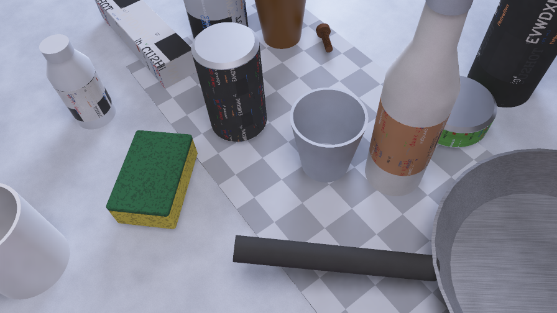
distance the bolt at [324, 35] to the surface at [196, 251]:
33 cm.
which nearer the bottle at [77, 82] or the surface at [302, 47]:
The bottle at [77, 82].
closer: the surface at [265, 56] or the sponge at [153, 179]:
The sponge at [153, 179].
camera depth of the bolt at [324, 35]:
58 cm.
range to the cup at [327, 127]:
47 cm.
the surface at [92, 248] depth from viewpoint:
43 cm.
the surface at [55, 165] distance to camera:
50 cm.
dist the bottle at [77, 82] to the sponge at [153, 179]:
14 cm.
